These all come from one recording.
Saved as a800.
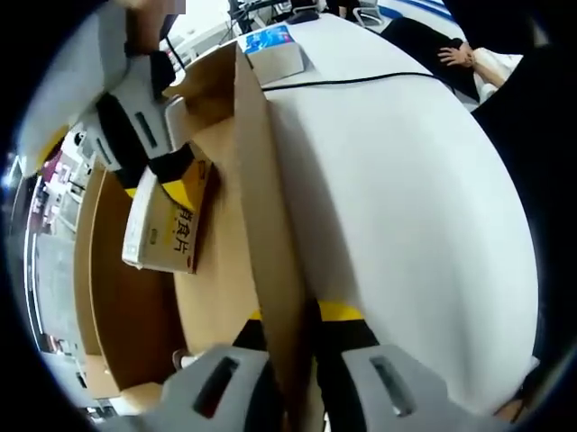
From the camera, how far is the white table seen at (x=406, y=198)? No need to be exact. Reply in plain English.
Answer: Looking through the camera, the white table seen at (x=406, y=198) is about 132 millimeters away.
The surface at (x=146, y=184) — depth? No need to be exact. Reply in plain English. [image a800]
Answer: The estimated depth of the surface at (x=146, y=184) from the camera is 112 millimeters.
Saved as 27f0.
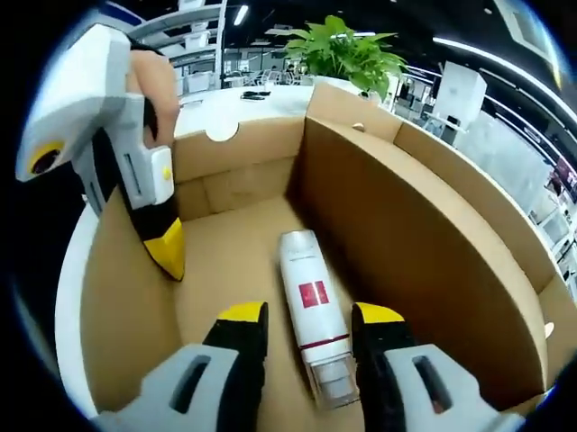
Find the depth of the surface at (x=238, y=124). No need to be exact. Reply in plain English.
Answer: The surface at (x=238, y=124) sits 134 millimeters from the camera.
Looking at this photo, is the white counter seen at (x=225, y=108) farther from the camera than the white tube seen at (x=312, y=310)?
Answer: yep
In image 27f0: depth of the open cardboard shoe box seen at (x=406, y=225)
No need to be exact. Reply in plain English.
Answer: The distance from the camera to the open cardboard shoe box seen at (x=406, y=225) comes out to 95 millimeters.
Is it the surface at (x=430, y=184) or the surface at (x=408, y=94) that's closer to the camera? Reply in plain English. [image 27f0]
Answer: Of the surface at (x=408, y=94) and the surface at (x=430, y=184), the one nearer the lens is the surface at (x=430, y=184).
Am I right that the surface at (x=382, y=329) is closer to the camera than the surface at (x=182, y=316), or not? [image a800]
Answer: yep
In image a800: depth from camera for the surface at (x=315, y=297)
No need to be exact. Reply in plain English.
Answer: The distance from the camera to the surface at (x=315, y=297) comes out to 126 millimeters.
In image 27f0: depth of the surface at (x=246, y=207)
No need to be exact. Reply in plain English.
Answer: Along the camera's viewing axis, the surface at (x=246, y=207) is 195 millimeters out.
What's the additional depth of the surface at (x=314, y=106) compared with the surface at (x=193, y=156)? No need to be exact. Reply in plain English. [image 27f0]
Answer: Subtracting the depth of the surface at (x=193, y=156) from that of the surface at (x=314, y=106) gives 25 millimeters.
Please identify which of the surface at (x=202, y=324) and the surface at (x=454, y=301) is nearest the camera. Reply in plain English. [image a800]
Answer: Out of the surface at (x=202, y=324) and the surface at (x=454, y=301), closest to the camera is the surface at (x=454, y=301).
